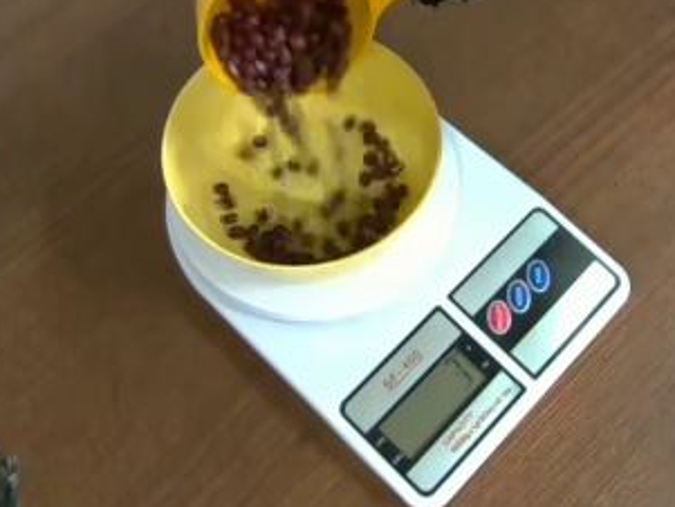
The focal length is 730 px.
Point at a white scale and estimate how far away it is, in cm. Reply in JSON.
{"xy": [424, 346], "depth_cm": 33.7}
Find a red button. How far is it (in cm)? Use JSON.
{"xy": [501, 317], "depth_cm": 34.4}
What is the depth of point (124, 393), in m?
0.35
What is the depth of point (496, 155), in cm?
40.2
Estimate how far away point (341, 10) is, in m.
0.26
